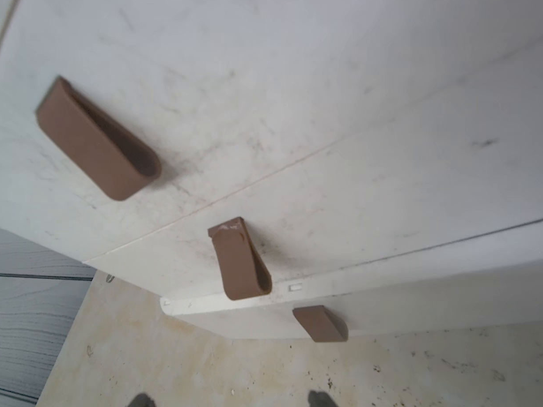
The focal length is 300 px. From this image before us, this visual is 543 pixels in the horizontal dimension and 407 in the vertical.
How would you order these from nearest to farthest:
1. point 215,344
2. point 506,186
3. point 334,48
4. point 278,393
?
point 334,48
point 506,186
point 278,393
point 215,344

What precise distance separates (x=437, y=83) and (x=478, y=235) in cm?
6.8

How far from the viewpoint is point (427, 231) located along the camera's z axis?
0.118 metres

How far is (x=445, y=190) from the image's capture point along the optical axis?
9.9 centimetres

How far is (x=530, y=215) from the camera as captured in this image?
106 millimetres

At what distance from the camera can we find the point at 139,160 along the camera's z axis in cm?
8.9

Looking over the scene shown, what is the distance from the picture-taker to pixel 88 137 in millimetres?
82

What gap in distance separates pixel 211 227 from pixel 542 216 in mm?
114

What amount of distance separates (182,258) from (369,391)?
142mm

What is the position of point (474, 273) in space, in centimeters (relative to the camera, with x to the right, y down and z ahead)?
(7.5, 2.5, 12.1)

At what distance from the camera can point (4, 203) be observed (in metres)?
0.128

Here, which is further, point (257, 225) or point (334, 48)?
point (257, 225)

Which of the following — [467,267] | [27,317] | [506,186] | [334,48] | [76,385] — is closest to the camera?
[334,48]

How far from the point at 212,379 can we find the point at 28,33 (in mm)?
271

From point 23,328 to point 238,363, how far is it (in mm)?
480

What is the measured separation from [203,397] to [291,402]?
0.306 feet

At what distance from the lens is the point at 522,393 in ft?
0.515

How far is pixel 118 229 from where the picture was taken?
0.454ft

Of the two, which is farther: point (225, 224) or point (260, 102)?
point (225, 224)

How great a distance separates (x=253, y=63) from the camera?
0.071 metres

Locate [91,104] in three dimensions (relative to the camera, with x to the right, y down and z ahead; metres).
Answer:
(-0.052, -0.027, 0.081)

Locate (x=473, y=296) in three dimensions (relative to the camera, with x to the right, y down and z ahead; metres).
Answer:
(0.088, 0.039, 0.142)

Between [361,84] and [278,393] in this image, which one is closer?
[361,84]
